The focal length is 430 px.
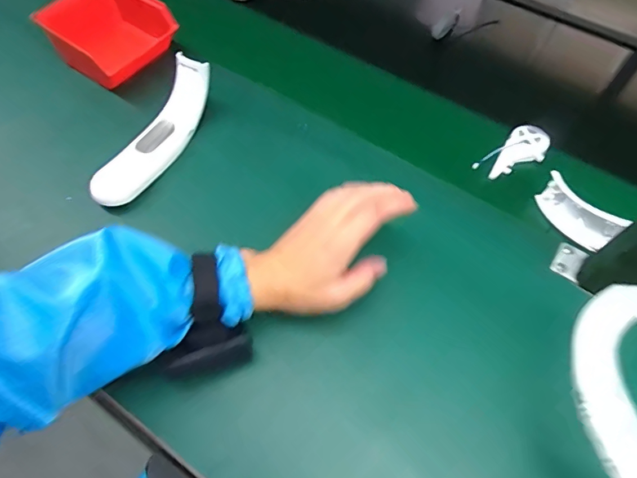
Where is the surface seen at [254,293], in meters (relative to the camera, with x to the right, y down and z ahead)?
(-0.053, 0.046, 0.357)

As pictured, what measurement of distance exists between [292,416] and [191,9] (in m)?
0.681

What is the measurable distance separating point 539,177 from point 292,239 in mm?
325

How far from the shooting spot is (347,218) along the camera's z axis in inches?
14.47

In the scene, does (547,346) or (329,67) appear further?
(329,67)

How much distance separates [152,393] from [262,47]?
762mm

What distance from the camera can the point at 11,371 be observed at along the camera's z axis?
0.272m

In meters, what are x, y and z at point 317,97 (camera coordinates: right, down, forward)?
(-0.001, -0.354, 1.077)

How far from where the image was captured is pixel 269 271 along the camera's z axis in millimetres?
365

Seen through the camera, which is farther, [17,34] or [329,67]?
[329,67]

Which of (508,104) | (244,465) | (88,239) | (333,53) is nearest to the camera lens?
(88,239)

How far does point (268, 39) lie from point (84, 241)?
2.367 feet

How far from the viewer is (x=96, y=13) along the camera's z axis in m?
0.647

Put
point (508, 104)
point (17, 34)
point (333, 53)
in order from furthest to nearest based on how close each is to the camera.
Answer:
point (508, 104)
point (333, 53)
point (17, 34)

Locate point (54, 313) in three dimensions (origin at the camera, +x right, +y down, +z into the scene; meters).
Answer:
(-0.170, 0.048, 0.277)

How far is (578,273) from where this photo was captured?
445 mm

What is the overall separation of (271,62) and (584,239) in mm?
743

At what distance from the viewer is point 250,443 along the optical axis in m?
0.395

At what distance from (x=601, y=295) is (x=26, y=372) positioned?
1.372 ft

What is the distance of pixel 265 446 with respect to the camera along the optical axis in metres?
0.396

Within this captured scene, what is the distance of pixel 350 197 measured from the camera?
37.9 centimetres

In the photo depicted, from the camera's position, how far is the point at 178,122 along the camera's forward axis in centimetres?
52.1

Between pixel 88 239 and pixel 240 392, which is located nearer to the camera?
pixel 88 239
